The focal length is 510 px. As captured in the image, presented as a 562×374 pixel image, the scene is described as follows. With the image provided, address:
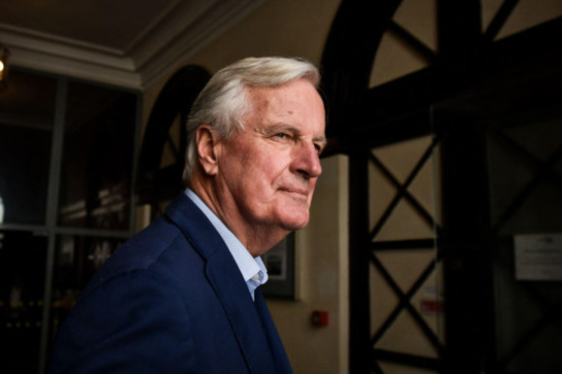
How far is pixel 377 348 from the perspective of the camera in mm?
2951

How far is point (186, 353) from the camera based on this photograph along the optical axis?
0.82 metres

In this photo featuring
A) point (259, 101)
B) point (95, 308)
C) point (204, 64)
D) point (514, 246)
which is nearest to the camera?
point (95, 308)

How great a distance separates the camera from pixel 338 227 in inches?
126

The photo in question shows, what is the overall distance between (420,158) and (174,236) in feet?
6.75

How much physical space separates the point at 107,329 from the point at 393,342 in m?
2.33

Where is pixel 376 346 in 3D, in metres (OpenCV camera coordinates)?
(0.55, 0.92, 2.96)

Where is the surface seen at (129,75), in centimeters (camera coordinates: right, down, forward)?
(-185, -136, 628)

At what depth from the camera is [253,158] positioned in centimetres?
114

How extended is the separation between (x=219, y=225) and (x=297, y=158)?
0.23 metres

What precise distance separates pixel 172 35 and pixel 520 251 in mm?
4441

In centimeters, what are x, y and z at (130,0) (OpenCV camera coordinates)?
(-143, -177, 487)

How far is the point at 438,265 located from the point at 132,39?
15.5ft

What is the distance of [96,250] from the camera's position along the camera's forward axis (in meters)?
5.99

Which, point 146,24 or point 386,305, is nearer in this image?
point 386,305

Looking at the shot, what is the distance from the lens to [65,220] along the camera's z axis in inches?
229

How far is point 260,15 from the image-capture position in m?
4.27

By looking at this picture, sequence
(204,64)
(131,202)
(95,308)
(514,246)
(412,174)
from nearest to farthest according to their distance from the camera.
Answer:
(95,308) → (514,246) → (412,174) → (204,64) → (131,202)

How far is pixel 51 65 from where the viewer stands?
5.85 m

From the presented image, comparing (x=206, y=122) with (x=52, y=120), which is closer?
(x=206, y=122)

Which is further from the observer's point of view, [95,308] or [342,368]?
[342,368]

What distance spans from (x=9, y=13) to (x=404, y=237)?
4526mm

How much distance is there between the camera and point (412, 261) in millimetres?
2782
